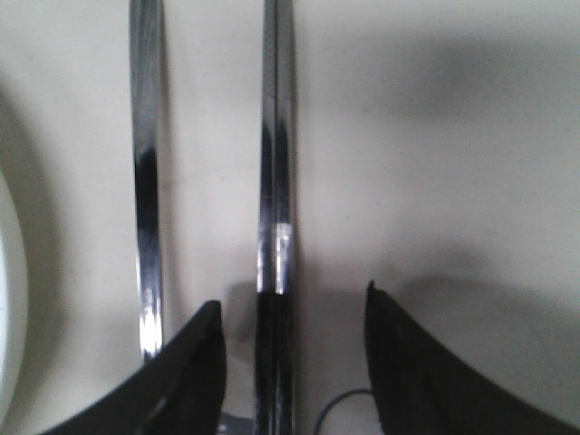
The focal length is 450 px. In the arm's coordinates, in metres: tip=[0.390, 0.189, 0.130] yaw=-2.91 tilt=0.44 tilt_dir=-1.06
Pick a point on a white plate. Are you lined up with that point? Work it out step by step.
White plate: pixel (16, 298)
Spot straight below the gripper: (304, 319)
Gap right in the picture ≈ -0.081 m
Gap up in the picture ≈ 0.008 m
Picture right, in the arm's axes = (cos(yaw), sin(yaw)) = (cos(-2.91), sin(-2.91)) = (-0.973, -0.230)
Picture up, in the arm's axes = (-sin(yaw), cos(yaw)) = (0.230, -0.973)
Move = gap right × picture right + gap up × picture up = -0.081 × (-0.973, -0.230) + 0.008 × (0.230, -0.973) = (0.081, 0.011) m
New position = tip + move = (0.390, 0.189) + (0.081, 0.011) = (0.471, 0.200) m
Length of the move = √(0.081² + 0.011²) = 0.082 m
Lined up (within 0.02 m)? 0.082 ≥ 0.02, so no
